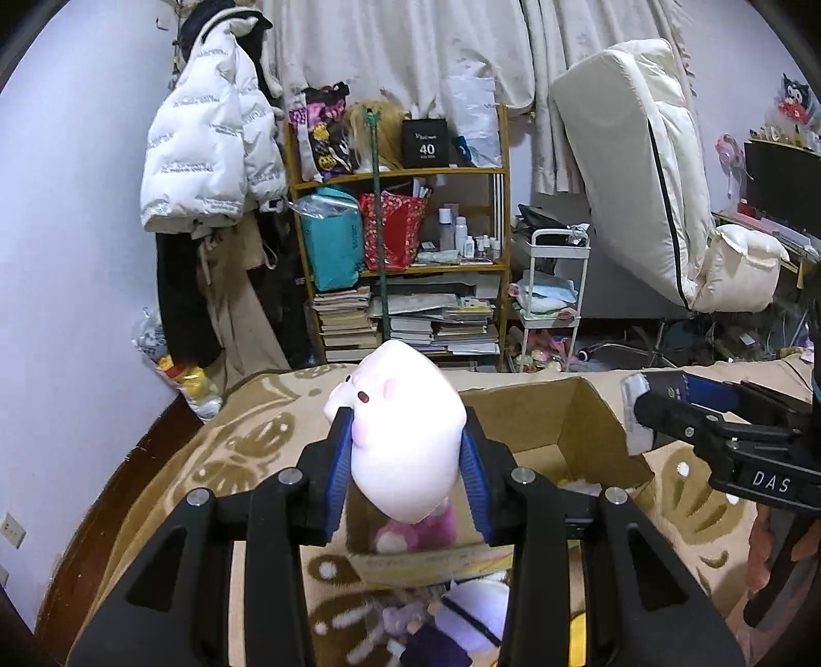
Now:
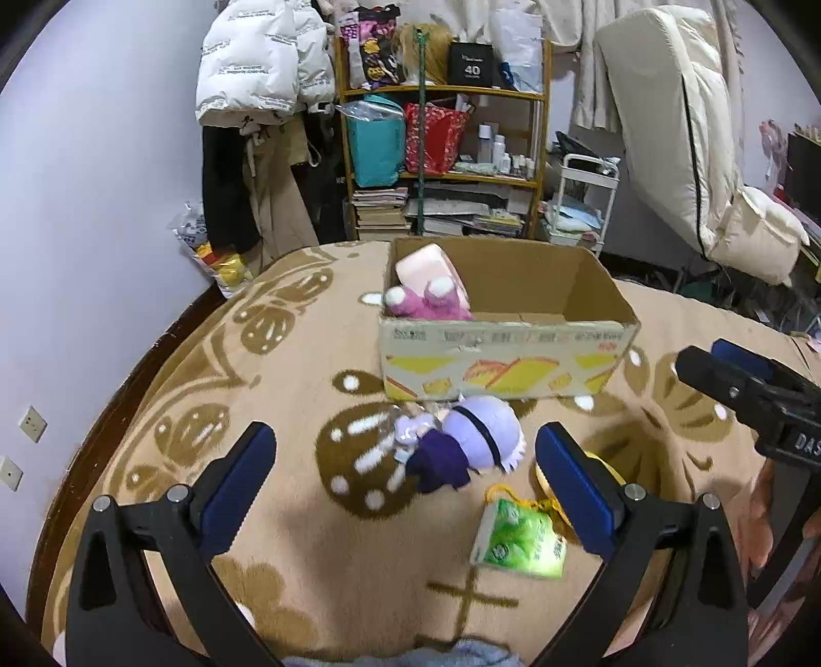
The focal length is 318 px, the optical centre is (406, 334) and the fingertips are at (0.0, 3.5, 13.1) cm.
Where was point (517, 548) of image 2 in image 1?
out of view
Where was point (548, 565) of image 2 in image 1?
out of view
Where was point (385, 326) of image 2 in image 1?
[354, 559]
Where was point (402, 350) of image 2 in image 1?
[378, 570]
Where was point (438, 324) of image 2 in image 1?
[418, 555]
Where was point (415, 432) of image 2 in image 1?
[406, 626]
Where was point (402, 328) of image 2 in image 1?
[376, 560]
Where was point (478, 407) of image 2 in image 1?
[474, 604]
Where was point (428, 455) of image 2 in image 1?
[424, 655]
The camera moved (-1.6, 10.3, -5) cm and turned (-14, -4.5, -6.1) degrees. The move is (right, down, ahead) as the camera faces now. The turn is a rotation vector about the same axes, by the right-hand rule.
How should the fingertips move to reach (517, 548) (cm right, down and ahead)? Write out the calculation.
Same point in image 1: out of view, so can't triangulate
Depth ≈ 18.2 cm
Right of the camera ≈ 8.1 cm
Down from the camera ≈ 15.6 cm
From the fingertips = (right, down, depth) − fingertips = (8.1, 15.6, 18.2) − (0.0, 3.5, 13.1) = (8.1, 12.1, 5.1) cm
Between the fingers? no
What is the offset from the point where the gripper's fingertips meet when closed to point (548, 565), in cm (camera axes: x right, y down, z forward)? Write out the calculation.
Same point in image 1: out of view, so can't triangulate
Depth ≈ 17.5 cm
Right of the camera ≈ 10.8 cm
Down from the camera ≈ 17.5 cm
From the fingertips = (right, down, depth) − fingertips = (10.8, 17.5, 17.5) − (0.0, 3.5, 13.1) = (10.8, 14.0, 4.4) cm
Between the fingers? no
